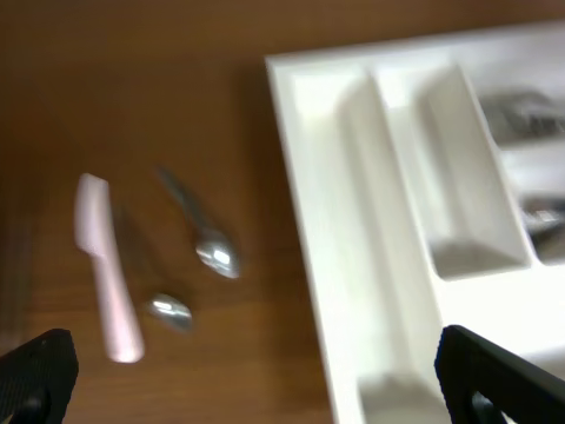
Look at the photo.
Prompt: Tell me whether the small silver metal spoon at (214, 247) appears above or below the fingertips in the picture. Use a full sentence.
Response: The small silver metal spoon at (214, 247) appears above the fingertips in the picture.

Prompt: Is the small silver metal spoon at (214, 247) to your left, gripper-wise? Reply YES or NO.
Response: YES

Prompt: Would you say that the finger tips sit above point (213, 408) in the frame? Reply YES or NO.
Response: YES.

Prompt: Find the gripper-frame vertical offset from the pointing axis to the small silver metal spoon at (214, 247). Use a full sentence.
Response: The gripper's vertical error to the small silver metal spoon at (214, 247), expressed in its own frame, is 11.1 cm down.

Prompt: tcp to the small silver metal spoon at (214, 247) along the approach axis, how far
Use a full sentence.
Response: Projected onto the approach axis, the distance from the fingertips to the small silver metal spoon at (214, 247) comes to 23.0 cm.

